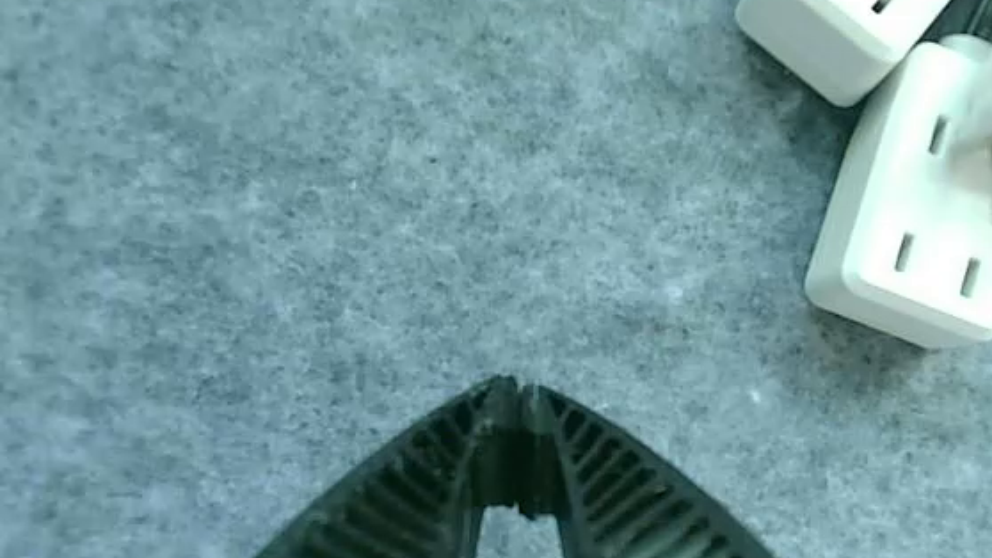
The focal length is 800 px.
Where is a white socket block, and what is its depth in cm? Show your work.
Location: (914, 258)
Endpoints: (893, 335), (988, 44)
Size in the image = √((988 - 893)² + (335 - 44)²) = 306 px
Real size ≈ 5.4 cm
Depth = focal length × real size / size in the image = 800 × 5.4 / 306 = 14.1 cm
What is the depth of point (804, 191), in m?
0.149
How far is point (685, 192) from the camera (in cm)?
14.7
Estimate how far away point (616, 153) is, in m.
0.148
